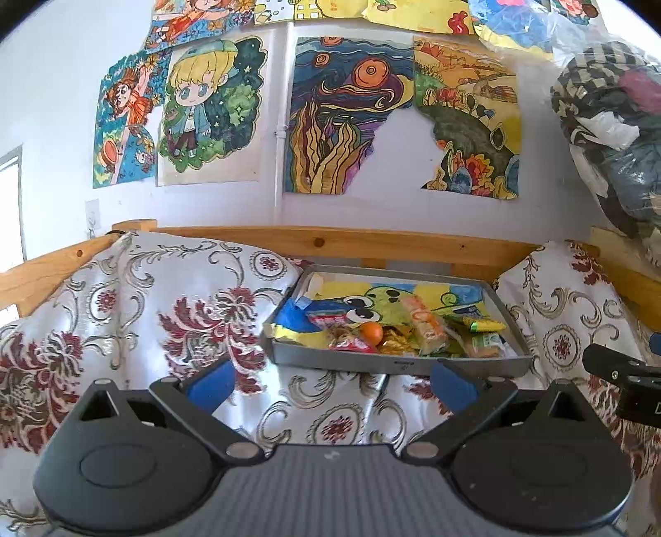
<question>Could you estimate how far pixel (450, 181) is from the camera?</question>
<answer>60.6 centimetres</answer>
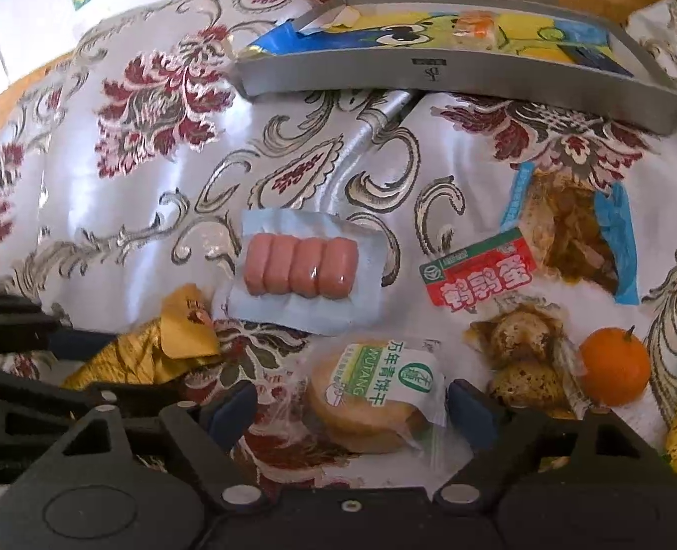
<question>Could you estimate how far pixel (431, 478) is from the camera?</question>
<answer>12.3 centimetres</answer>
